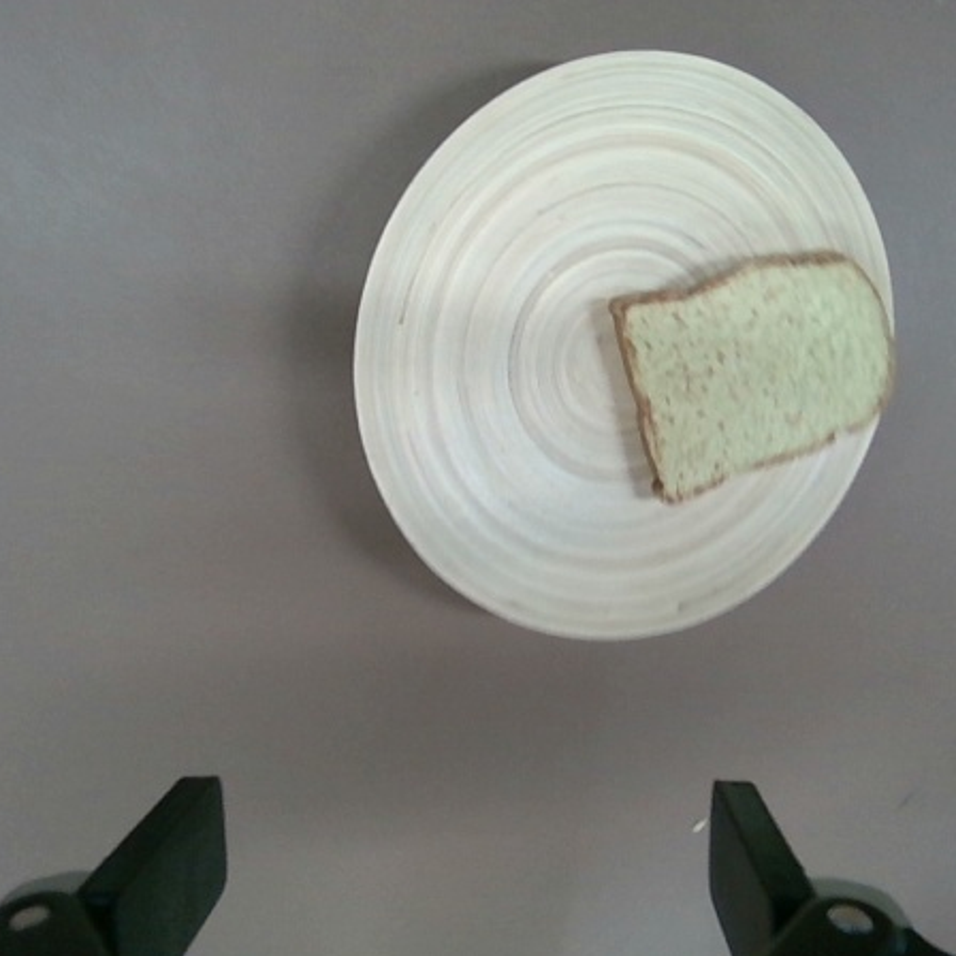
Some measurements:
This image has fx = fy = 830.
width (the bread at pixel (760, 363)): 14.5 centimetres.
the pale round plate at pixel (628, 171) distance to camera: 42.4 centimetres.
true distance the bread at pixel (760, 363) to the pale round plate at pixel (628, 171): 12.5 centimetres.
